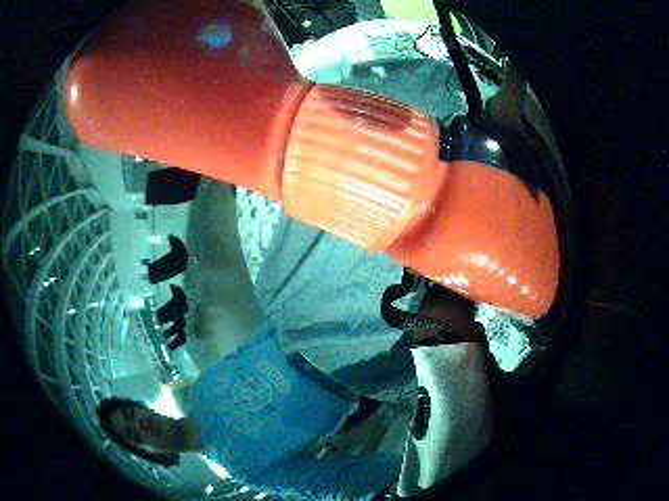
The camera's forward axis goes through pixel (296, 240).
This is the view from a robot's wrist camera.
Prompt: hey which is further back, the spot at <237, 364> or the spot at <314, 303>
Response: spot at <237, 364>

Prompt: hey which is further back, the spot at <172, 195> or the spot at <243, 195>
Response: spot at <172, 195>

Prompt: hey which is further back, the spot at <239, 372> or the spot at <339, 282>
Response: spot at <239, 372>

